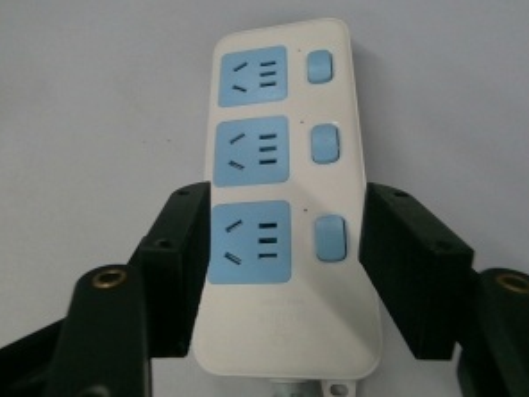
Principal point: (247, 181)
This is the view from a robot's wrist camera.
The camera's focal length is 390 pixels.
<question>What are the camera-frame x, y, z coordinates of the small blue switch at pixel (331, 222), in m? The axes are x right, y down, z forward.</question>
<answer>(0.033, 0.016, 0.152)</answer>
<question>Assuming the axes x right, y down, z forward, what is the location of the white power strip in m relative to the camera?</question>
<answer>(0.015, 0.048, 0.144)</answer>
